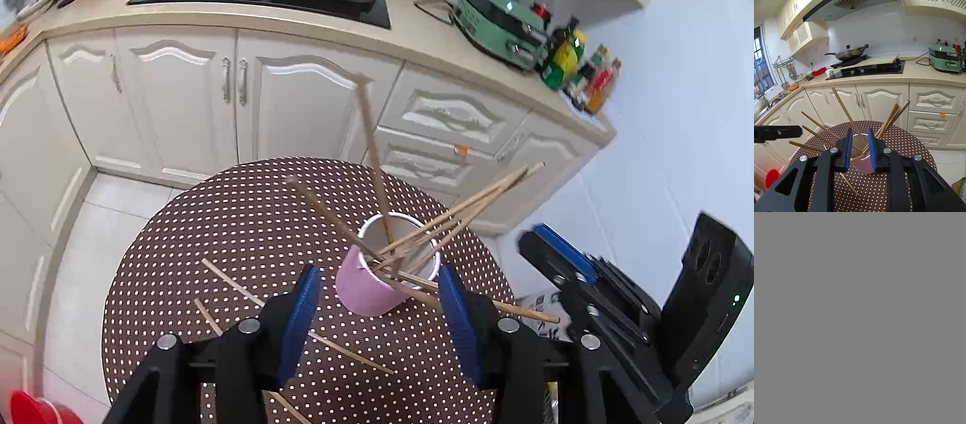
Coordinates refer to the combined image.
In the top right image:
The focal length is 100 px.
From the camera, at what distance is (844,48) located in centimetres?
118.1

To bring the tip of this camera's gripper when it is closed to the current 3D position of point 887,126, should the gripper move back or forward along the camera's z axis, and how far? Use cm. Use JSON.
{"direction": "forward", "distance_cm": 4.2}

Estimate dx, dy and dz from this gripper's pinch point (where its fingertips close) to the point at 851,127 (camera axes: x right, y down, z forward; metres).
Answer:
(-0.040, 0.058, 0.308)

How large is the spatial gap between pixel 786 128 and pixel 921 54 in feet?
3.908

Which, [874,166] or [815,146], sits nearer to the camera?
[874,166]

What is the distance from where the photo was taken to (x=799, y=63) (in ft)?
4.831

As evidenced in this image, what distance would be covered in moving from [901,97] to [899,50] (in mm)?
630

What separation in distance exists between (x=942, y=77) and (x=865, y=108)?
0.658m

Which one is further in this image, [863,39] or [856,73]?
[863,39]

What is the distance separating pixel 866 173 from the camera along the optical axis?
0.795 feet

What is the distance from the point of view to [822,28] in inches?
39.46

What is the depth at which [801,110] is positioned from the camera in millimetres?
1124

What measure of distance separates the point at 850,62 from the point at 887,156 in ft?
2.828

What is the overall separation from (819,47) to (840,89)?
103.5 centimetres

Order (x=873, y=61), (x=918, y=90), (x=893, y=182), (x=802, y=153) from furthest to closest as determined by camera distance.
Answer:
(x=873, y=61) → (x=918, y=90) → (x=802, y=153) → (x=893, y=182)

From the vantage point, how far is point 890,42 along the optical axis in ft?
2.963

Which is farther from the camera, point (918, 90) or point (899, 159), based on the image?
point (918, 90)

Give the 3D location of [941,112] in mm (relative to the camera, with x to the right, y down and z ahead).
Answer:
(578, 45, 541)

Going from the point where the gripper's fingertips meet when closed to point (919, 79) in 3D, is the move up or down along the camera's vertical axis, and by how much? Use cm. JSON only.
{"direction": "up", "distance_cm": 19.4}

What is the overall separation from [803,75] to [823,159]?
172.1cm

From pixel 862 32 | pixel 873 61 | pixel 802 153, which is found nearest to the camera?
pixel 802 153

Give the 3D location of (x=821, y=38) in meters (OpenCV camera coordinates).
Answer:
(-0.519, -0.921, 1.070)

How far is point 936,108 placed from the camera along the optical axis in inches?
21.55

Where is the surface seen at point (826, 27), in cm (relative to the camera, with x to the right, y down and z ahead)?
(-47.7, -112.7, 105.2)

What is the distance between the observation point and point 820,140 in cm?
40.5

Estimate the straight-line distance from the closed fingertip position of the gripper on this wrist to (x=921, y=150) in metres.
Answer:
0.257

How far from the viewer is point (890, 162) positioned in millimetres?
64
